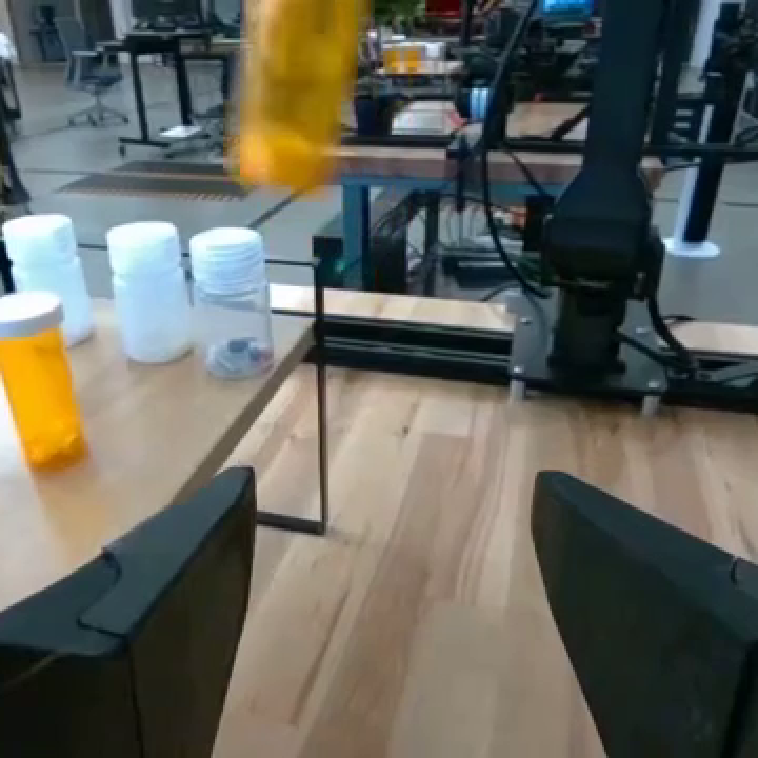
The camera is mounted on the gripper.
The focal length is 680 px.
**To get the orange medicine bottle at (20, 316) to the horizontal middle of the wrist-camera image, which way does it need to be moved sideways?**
right

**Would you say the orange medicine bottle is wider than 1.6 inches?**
no

